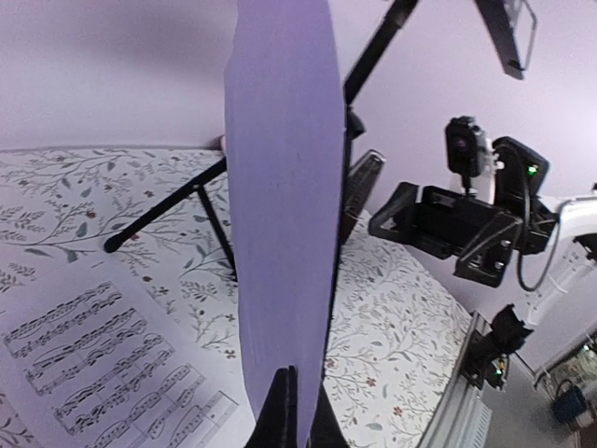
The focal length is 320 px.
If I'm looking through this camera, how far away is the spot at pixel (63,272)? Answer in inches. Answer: 12.0 in
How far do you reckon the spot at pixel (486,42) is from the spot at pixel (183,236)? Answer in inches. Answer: 34.8 in
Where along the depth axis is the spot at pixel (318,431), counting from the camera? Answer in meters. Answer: 0.059 m
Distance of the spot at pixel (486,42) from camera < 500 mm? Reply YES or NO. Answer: NO
